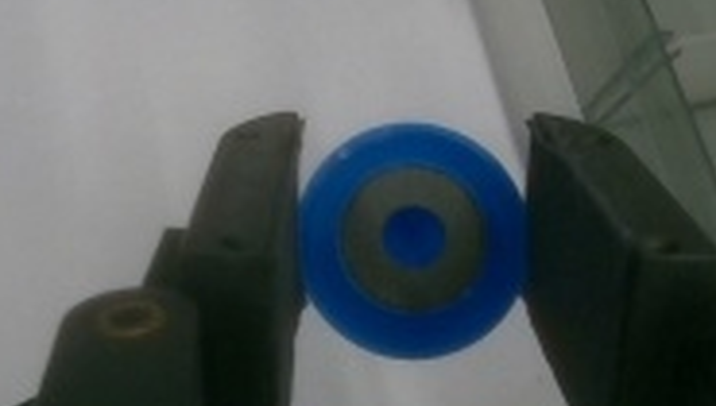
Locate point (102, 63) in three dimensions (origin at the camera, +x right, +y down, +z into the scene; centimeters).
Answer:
(-5.1, -2.8, 16.5)

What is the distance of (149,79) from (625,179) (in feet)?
0.362

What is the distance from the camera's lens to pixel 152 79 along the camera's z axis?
0.166 meters

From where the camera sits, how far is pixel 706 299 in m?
0.071

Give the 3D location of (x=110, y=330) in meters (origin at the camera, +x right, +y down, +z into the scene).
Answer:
(-0.019, 0.010, 0.066)

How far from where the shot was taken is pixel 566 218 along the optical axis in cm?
8.3

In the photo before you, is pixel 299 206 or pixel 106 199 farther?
pixel 106 199

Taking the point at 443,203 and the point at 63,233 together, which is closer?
the point at 443,203

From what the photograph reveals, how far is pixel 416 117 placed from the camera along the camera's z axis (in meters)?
0.170

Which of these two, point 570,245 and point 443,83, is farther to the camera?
point 443,83

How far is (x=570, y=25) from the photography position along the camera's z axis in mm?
166

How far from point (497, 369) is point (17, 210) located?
94 millimetres

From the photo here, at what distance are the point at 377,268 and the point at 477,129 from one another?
8.9 cm

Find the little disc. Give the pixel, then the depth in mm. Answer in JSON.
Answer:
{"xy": [408, 237], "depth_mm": 88}

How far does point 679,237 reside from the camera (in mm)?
72

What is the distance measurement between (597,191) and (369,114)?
0.311 feet

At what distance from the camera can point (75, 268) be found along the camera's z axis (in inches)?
6.10

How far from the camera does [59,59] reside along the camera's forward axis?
164 mm
